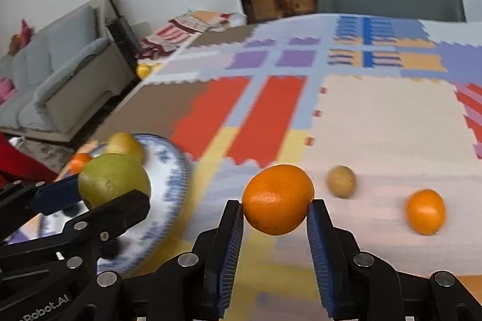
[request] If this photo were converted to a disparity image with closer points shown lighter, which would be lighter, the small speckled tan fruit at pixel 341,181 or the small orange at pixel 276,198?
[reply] the small orange
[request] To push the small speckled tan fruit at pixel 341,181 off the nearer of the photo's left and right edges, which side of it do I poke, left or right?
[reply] left
